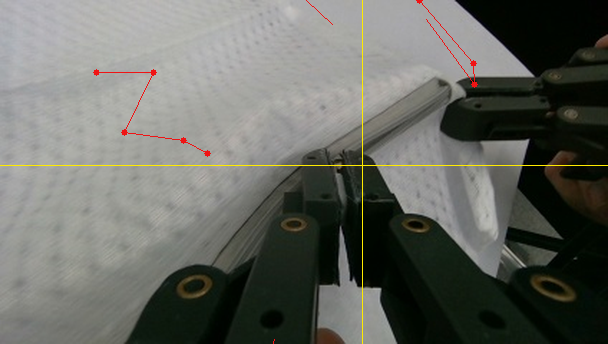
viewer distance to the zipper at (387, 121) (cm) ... 13.5
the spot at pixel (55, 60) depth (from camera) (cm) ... 12.6
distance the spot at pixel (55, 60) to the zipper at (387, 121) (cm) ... 14.1
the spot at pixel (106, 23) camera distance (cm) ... 14.3
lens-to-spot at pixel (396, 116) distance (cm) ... 13.6
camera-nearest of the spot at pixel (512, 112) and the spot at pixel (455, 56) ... spot at pixel (512, 112)
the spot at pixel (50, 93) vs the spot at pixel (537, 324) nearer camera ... spot at pixel (537, 324)
